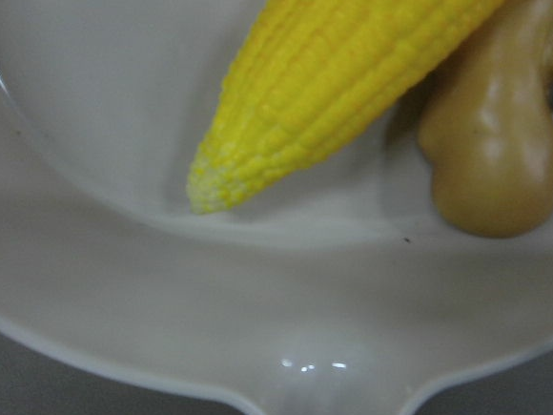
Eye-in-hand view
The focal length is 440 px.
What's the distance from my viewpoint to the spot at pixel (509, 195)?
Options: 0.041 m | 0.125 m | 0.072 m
0.125 m
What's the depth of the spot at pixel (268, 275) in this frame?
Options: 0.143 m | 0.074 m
0.143 m
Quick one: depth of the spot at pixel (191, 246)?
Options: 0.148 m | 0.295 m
0.148 m
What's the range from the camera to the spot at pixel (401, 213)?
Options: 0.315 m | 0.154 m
0.154 m
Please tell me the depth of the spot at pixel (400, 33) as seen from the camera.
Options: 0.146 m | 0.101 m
0.101 m
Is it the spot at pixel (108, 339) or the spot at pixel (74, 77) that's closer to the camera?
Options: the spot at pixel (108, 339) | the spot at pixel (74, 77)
the spot at pixel (108, 339)
